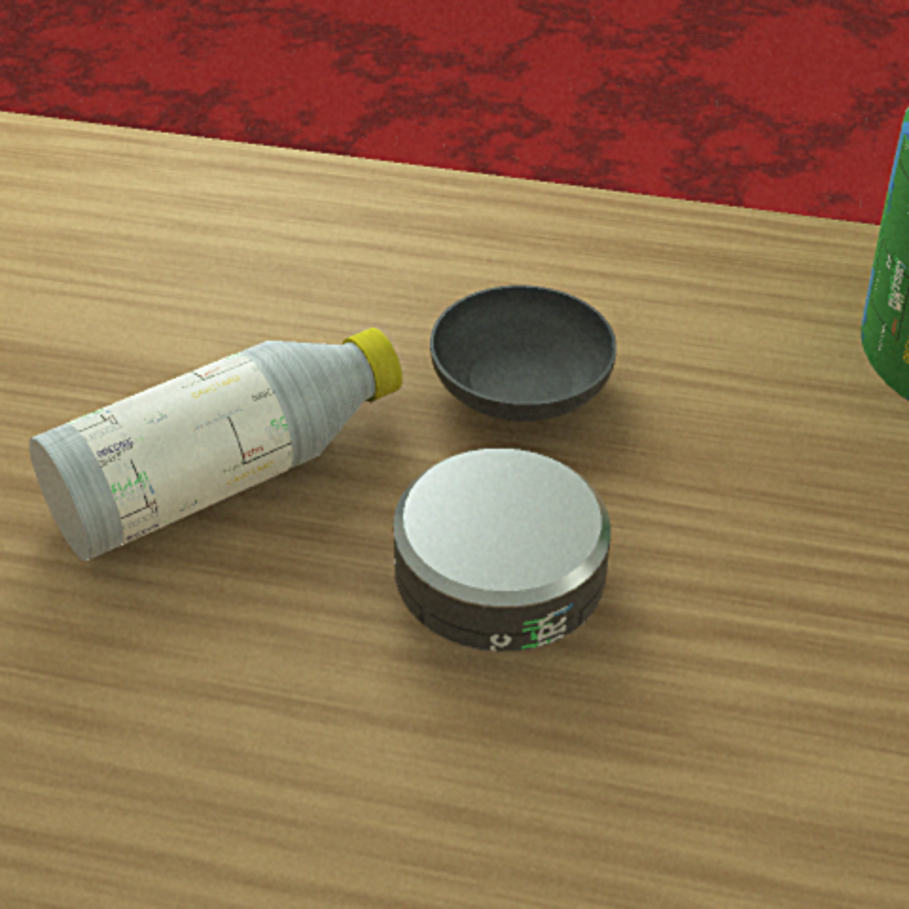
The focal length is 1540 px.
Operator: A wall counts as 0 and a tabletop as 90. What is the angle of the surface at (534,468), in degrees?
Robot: 90 degrees.
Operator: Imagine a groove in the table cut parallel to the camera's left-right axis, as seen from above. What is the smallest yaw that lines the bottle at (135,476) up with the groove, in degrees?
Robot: 35 degrees.
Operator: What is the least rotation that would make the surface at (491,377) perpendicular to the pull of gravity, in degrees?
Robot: 0 degrees.
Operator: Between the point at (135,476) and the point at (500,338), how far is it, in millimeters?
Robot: 202 mm.
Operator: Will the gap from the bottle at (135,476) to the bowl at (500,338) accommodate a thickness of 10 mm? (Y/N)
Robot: Y.
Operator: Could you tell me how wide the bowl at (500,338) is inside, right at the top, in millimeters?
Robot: 81 mm.
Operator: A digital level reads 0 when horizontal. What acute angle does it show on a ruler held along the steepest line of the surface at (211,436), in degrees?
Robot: 47 degrees.
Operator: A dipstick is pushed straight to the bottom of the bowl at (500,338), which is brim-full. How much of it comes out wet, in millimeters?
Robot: 22 mm.
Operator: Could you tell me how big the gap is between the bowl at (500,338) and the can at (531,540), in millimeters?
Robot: 35 mm.
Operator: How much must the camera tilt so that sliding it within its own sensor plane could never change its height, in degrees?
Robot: 46 degrees.
